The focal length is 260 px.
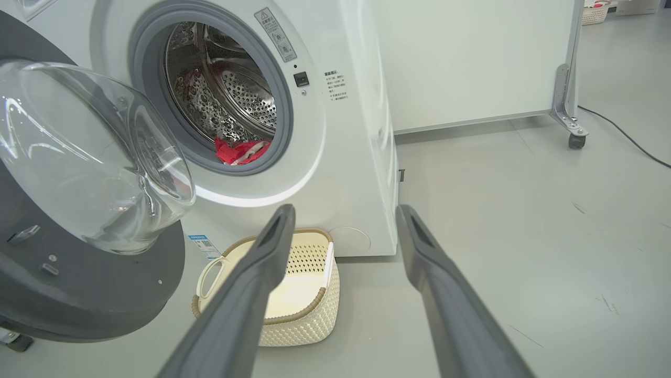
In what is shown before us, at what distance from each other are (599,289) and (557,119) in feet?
1.909

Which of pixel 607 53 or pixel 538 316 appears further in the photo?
pixel 607 53

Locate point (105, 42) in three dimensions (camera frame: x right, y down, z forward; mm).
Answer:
(-385, -247, 420)

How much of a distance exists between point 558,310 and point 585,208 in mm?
265

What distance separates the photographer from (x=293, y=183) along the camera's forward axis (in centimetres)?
49.3

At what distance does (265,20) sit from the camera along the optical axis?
331 millimetres

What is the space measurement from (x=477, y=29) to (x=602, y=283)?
68.8 cm

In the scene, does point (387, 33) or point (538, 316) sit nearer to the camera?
point (538, 316)

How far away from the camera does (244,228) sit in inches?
23.30

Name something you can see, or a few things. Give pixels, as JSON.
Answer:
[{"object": "clear glass bowl", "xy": [89, 158]}]

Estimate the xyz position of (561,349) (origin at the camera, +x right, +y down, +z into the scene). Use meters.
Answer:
(0.323, 0.228, 0.346)

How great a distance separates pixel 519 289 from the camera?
43.3 cm

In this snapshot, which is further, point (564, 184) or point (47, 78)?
point (564, 184)

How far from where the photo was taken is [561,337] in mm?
357

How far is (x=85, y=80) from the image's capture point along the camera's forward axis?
30.2 centimetres

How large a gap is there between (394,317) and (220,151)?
459mm

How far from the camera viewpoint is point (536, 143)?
74.9 centimetres

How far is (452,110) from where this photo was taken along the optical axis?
2.831ft
